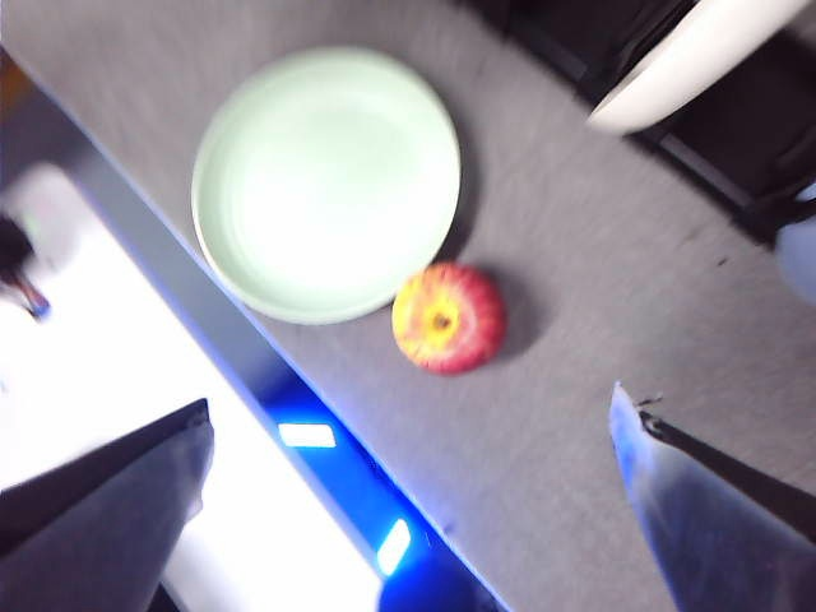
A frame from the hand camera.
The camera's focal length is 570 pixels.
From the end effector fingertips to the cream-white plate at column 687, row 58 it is 21.0 cm.
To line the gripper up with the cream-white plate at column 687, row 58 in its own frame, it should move 11.6 cm to the right and 8.1 cm up.
